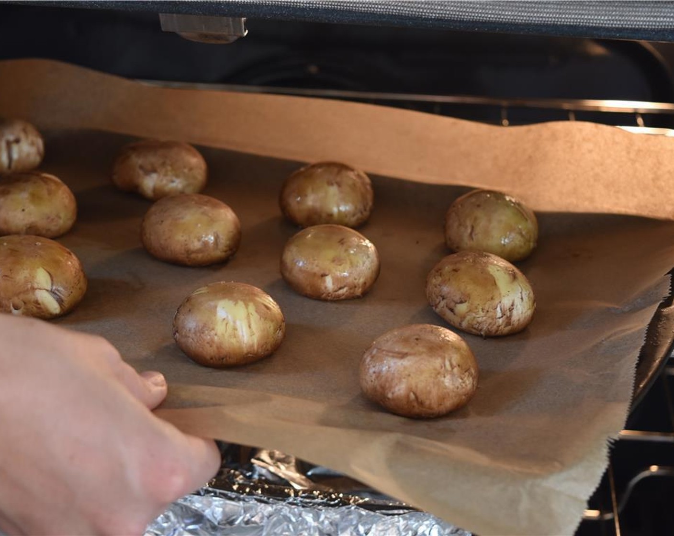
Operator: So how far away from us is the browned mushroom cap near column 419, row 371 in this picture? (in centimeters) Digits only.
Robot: 53.8
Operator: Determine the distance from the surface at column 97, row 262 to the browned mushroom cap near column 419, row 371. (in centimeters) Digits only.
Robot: 20.5
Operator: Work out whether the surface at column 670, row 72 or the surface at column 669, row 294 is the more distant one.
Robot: surface at column 670, row 72
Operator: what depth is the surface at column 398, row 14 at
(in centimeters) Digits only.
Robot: 48.6
